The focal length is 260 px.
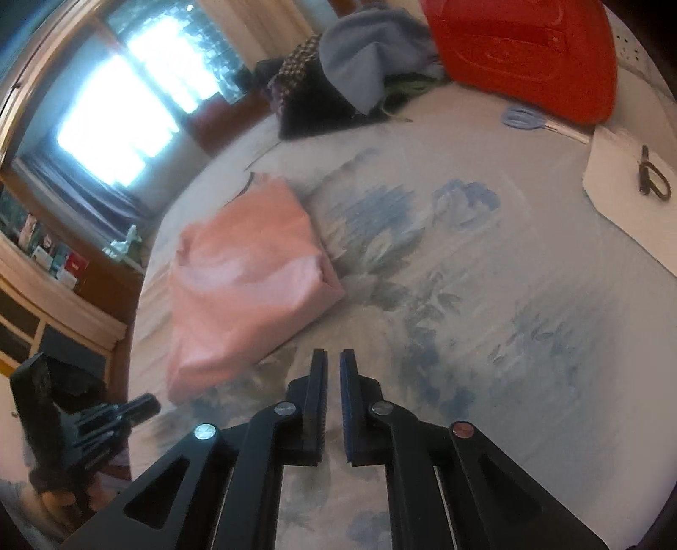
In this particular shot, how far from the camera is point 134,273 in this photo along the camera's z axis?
6.739 feet

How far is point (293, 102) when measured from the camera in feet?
1.279

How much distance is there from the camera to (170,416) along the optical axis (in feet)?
0.767

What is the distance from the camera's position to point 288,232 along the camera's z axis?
266 mm

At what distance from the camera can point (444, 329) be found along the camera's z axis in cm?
16.3

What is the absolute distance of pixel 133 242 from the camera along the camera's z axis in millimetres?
2226

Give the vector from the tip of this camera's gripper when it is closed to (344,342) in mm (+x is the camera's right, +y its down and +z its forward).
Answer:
(6, 2, 61)

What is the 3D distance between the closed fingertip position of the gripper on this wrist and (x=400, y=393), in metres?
0.057

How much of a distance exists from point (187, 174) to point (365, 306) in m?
4.287

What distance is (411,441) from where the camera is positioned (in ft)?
0.197

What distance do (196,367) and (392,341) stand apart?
0.180 m

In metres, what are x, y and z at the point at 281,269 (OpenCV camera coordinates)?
(-0.049, -0.019, 0.233)

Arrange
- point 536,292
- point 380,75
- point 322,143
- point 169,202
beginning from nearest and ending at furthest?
1. point 536,292
2. point 380,75
3. point 322,143
4. point 169,202

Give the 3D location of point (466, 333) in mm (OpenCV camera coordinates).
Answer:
(86, 28, 155)

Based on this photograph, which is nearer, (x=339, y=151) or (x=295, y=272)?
(x=295, y=272)

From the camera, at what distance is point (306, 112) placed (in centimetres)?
39.6

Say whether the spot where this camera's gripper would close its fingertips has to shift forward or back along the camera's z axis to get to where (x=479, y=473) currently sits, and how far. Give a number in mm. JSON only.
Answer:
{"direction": "back", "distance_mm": 83}

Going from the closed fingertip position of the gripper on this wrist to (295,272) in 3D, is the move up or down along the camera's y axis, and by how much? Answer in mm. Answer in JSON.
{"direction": "up", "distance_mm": 51}

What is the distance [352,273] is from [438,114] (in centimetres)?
28.6

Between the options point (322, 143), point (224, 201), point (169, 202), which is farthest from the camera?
point (169, 202)

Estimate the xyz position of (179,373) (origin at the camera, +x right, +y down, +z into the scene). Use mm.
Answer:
(-159, 85, 221)

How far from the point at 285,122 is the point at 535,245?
1.546 ft

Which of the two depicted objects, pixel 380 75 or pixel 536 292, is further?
pixel 380 75

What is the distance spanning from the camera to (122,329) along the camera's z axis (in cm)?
206.9

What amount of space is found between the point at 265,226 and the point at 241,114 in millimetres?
1681

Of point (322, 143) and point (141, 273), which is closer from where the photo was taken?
point (322, 143)
